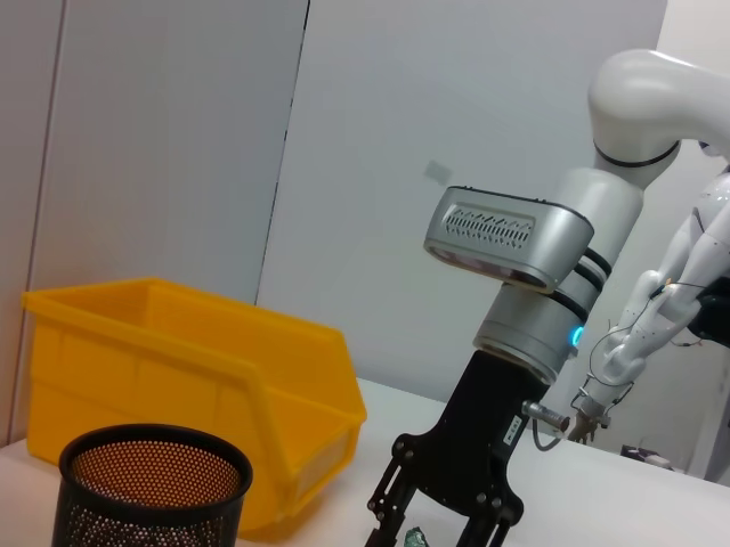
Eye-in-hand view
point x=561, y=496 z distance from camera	61.7cm
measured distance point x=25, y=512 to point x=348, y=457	21.9cm
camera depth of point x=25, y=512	43.6cm
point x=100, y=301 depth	53.9cm
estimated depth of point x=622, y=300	234.8cm
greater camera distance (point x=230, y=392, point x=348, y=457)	point x=348, y=457
